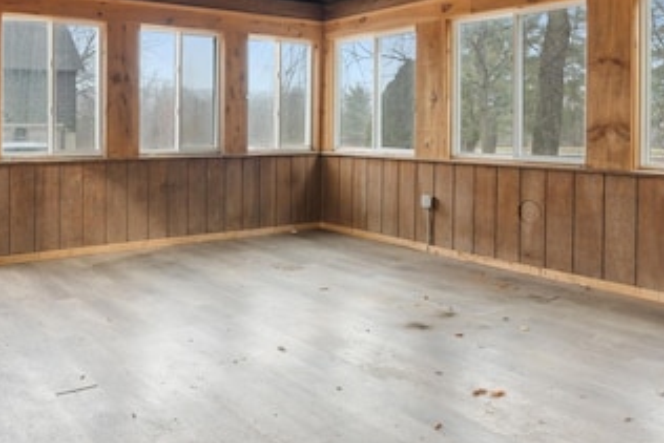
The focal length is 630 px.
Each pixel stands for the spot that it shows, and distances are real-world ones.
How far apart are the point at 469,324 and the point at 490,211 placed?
6.13ft

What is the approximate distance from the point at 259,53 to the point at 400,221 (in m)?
2.36

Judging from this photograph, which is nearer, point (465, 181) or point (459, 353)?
point (459, 353)

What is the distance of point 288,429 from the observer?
269cm

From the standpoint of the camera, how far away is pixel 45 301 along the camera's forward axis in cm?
420

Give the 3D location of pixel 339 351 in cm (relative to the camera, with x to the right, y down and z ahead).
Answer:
(2, 69, 361)

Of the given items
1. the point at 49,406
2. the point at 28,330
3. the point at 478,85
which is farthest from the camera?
the point at 478,85

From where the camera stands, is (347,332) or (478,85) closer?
(347,332)

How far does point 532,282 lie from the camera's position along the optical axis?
17.6 ft

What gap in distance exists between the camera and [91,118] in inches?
220

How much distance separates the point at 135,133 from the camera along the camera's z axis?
5842 mm

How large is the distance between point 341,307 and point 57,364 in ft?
6.35

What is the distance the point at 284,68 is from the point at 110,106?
222 centimetres

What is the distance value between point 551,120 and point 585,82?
0.41m

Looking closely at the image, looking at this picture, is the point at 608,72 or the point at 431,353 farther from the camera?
the point at 608,72

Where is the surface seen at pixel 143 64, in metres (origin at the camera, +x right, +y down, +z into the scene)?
(-1.84, -1.55, 5.88)

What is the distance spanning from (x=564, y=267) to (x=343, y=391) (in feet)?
9.70

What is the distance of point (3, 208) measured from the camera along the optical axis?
16.7 feet

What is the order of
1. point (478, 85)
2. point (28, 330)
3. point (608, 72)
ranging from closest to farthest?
point (28, 330), point (608, 72), point (478, 85)

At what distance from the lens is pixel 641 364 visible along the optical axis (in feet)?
12.2

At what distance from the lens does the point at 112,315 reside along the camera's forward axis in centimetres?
397

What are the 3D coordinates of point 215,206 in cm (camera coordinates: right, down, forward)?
(-124, -16, 656)

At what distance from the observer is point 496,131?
5828 millimetres
